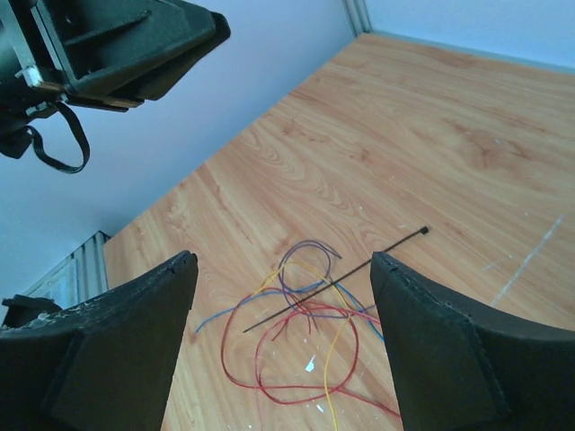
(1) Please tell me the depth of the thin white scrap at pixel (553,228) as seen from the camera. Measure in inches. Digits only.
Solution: 13.4
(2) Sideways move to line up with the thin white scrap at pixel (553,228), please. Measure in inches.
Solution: right: 10.7
